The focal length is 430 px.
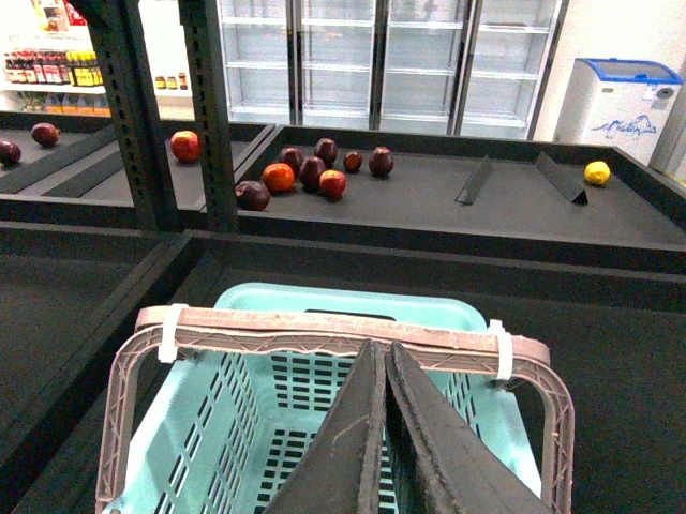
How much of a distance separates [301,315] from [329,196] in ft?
3.154

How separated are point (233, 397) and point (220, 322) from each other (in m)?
0.222

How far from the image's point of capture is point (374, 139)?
1.543m

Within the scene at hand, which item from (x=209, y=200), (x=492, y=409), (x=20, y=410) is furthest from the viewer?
(x=209, y=200)

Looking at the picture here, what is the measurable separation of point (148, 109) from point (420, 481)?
2.844 feet

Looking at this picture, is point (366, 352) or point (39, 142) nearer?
point (366, 352)

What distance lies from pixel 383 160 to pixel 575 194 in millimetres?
560

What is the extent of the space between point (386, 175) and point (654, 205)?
2.544 ft

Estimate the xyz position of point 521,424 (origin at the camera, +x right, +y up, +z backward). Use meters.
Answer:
(0.139, -0.127, -0.331)

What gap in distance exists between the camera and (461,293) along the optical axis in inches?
32.37

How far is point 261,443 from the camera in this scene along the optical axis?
52.8cm

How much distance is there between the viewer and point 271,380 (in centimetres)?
53.9

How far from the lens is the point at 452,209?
115.7 cm

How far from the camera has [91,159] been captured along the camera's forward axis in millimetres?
1491

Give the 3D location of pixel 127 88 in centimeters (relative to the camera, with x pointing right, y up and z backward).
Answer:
(-37.0, 29.9, -72.8)

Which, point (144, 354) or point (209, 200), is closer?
point (144, 354)

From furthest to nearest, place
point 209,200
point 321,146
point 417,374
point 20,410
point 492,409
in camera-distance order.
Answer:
point 321,146 → point 209,200 → point 20,410 → point 492,409 → point 417,374

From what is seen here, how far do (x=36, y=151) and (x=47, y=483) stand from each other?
1.422 meters

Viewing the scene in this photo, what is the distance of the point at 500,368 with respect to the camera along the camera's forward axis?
25.4 cm

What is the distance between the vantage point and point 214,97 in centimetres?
71.4

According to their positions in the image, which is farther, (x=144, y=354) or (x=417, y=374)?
(x=144, y=354)

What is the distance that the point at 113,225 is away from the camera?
3.225 feet

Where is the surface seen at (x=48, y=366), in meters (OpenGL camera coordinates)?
(-0.386, -0.137, -0.556)
